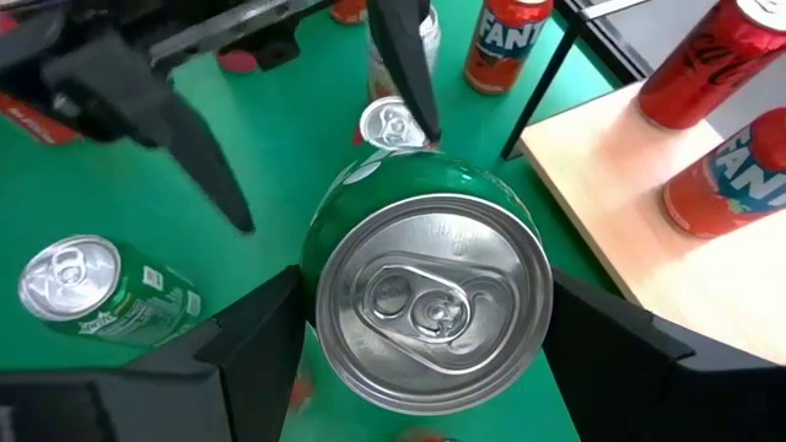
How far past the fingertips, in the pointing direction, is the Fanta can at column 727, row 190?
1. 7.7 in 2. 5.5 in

1

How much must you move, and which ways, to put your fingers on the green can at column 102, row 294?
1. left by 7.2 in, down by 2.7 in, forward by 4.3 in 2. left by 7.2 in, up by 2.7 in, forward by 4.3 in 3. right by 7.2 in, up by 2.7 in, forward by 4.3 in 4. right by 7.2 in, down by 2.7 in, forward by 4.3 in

1

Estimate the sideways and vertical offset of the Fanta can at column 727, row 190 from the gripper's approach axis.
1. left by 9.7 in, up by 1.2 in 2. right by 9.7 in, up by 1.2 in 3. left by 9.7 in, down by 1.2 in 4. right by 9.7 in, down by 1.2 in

4

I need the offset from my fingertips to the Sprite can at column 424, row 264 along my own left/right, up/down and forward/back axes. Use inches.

left by 0.1 in, up by 0.6 in, back by 0.7 in

